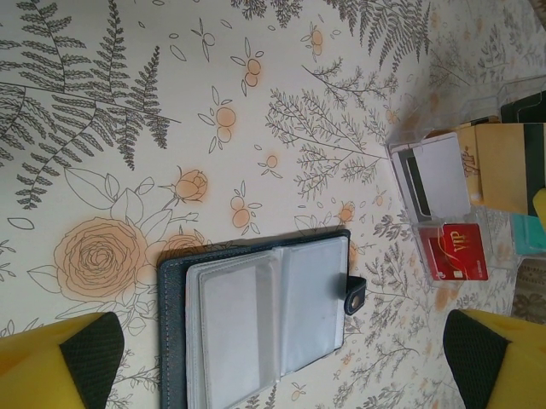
3D distance between pixel [118, 178] and the opened card holder seen at [257, 324]: 0.122 m
the opened card holder seen at [257, 324] depth estimate: 0.212 m
depth of pixel [418, 383]: 0.406 m
pixel [272, 304] camera distance: 0.218 m
point-to-point distance pixel [418, 383]–pixel [130, 301]: 0.386 m
farther object (pixel [130, 301] | pixel [52, 187]): pixel [130, 301]
pixel [397, 151]/pixel [118, 178] closer to camera: pixel [118, 178]
distance camera to pixel [432, 281]: 0.394 m
